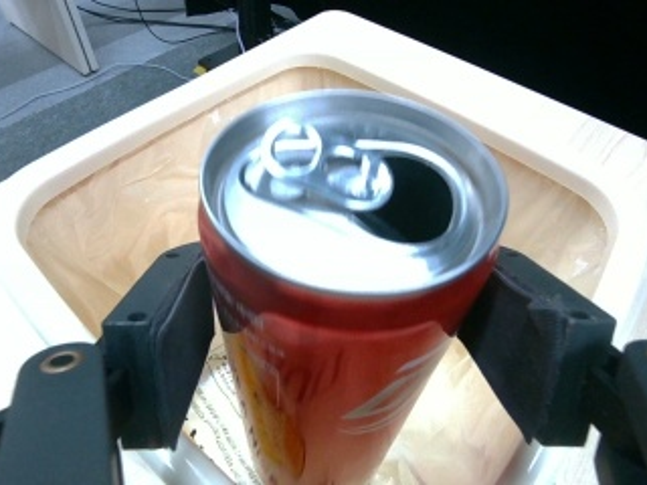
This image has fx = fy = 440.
Of the spot at column 13, row 267 and the spot at column 63, row 45, the camera is closer to the spot at column 13, row 267.
From the viewpoint, the spot at column 180, row 237 is farther than the spot at column 63, row 356 by approximately 0.131 m.
The spot at column 496, row 287 has a depth from the camera of 0.085 m.
Between the spot at column 575, row 316 and the spot at column 108, row 41, the more distant from the lens is the spot at column 108, row 41.
